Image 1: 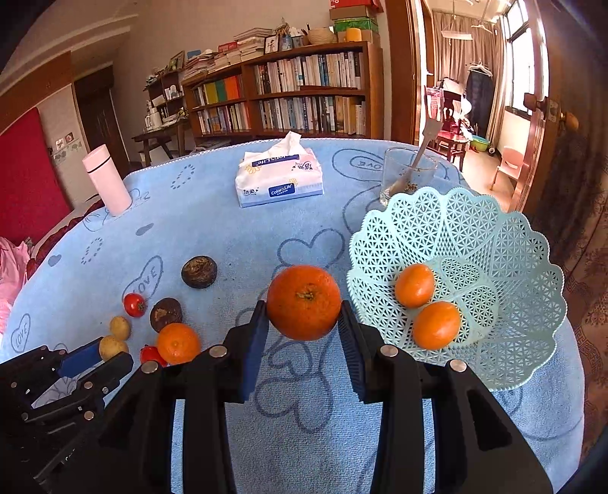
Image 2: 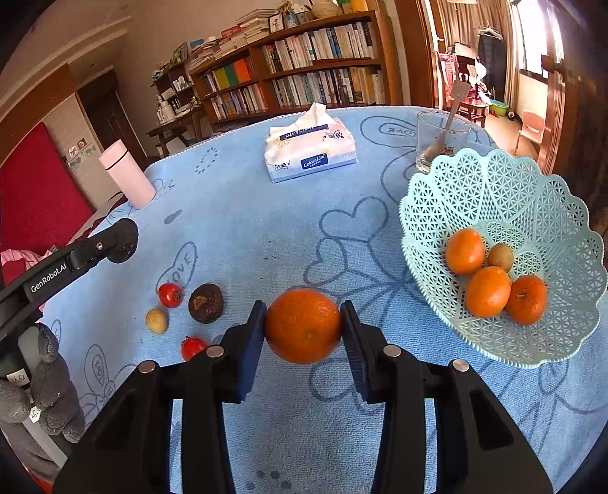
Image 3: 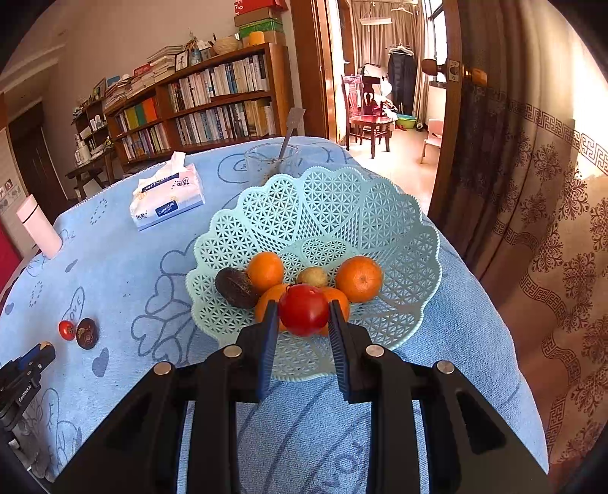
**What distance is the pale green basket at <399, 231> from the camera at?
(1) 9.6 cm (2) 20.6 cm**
2

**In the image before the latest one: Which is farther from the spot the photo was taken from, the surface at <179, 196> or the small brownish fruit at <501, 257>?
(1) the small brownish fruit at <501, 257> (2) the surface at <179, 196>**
2

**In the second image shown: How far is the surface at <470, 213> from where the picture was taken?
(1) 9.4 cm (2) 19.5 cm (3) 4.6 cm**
2

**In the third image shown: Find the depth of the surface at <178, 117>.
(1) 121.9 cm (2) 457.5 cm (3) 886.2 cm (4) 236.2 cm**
1

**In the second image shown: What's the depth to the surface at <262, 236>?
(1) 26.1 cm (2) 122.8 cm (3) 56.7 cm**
1

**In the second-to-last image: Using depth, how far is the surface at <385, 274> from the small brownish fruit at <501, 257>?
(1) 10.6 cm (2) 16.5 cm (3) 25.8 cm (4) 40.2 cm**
1

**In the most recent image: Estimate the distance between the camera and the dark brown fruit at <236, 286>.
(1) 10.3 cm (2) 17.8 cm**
2

